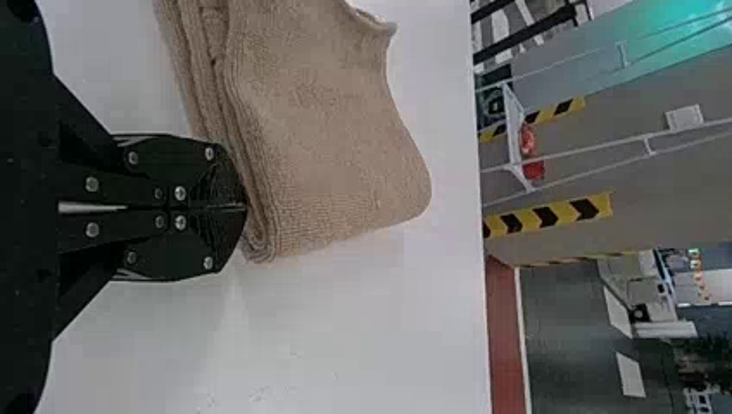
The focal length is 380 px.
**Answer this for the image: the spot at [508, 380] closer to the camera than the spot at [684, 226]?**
No

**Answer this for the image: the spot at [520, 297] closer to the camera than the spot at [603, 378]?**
Yes

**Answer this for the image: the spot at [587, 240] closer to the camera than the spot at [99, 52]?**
No

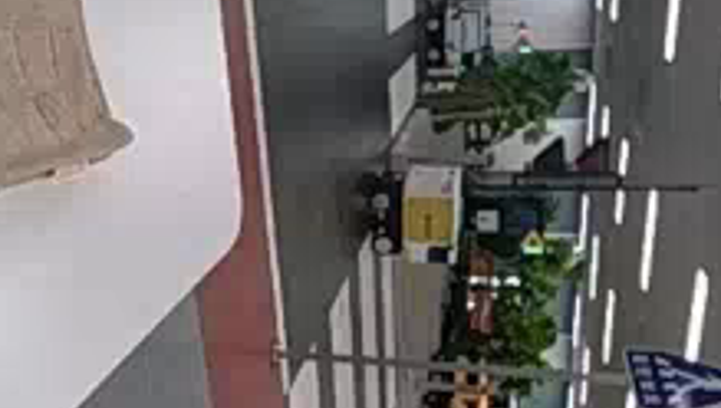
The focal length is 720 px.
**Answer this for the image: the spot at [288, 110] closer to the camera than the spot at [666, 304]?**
Yes

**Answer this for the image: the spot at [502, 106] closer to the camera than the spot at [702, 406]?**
No

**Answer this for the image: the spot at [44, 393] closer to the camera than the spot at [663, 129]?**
Yes

